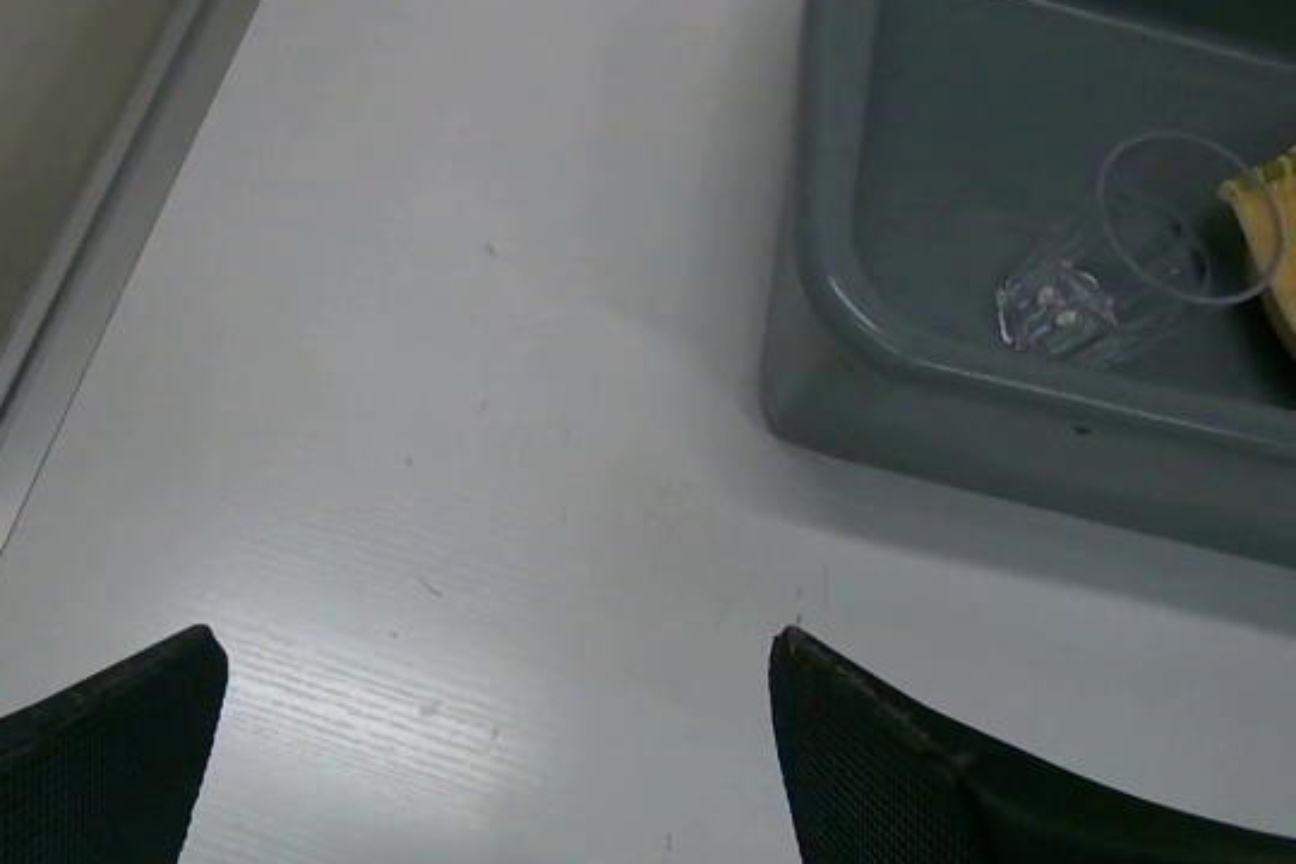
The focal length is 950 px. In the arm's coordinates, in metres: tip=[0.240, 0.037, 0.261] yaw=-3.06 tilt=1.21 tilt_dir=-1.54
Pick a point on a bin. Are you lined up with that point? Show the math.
Bin: at (891, 368)
Going straight down, the gripper lands at: (439, 769)
Error right in the image: about 0.133 m
Error up in the image: about 0.113 m
Image right, in the arm's axes = (cos(yaw), sin(yaw)) = (cos(-3.06), sin(-3.06)) = (-0.997, -0.082)
Image up, in the arm's axes = (-sin(yaw), cos(yaw)) = (0.082, -0.997)
Move = error right * image right + error up * image up = 0.133 * (-0.997, -0.082) + 0.113 * (0.082, -0.997) = (-0.123, -0.124) m
New position = tip + move = (0.240, 0.037) + (-0.123, -0.124) = (0.117, -0.087) m
Distance to move = sqrt((-0.123)^2 + (-0.124)^2) = 0.175 m
Lined up (within 0.02 m)? 0.175 >= 0.02, so no
